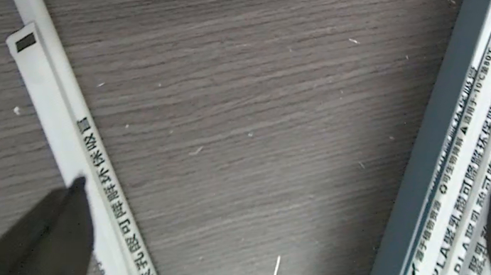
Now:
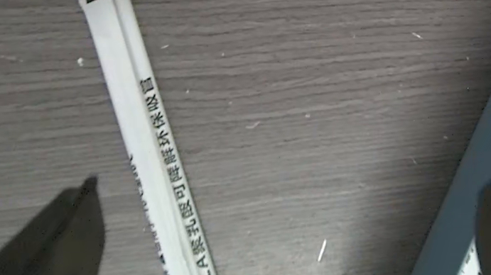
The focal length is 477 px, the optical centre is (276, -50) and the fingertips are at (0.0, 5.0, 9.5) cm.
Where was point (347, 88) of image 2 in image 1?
[288, 102]
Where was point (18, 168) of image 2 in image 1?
out of view
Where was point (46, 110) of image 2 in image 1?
out of view
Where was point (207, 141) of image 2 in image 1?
[151, 172]
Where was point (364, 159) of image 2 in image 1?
[311, 170]
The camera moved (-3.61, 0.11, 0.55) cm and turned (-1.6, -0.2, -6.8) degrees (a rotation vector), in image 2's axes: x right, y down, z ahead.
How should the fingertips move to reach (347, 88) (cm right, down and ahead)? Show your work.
In image 1: (288, 102)
Lens distortion: small
Without the rotation = (288, 102) rotated by (1.6, 0.2, 6.8) degrees = (272, 88)
Shift in x = 272 - 347 = -75 px
Pixels from centre = 272 - 276 = -4 px
Depth = (focal length · move right - pixels from centre · move ahead) / shift = (477 · (-3.61) - (-4) · 0.55) / (-75) = (-1721.97 - (-2.2)) / (-75) = -1719.77 / (-75) = 22.9 cm
Right of the camera ≈ 3.4 cm
Down from the camera ≈ 6.2 cm
From the fingertips = (right, down, depth) - fingertips = (3.4, 6.2, 22.9) - (0.0, 5.0, 9.5) = (3.4, 1.2, 13.4) cm
Between the fingers? no
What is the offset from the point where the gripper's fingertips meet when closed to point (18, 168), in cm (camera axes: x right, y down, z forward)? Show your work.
In image 1: out of view, so can't triangulate
Estimated depth ≈ 19.8 cm
Right of the camera ≈ -10.8 cm
Down from the camera ≈ 8.5 cm
From the fingertips = (right, down, depth) - fingertips = (-10.8, 8.5, 19.8) - (0.0, 5.0, 9.5) = (-10.8, 3.5, 10.3) cm
Between the fingers? no
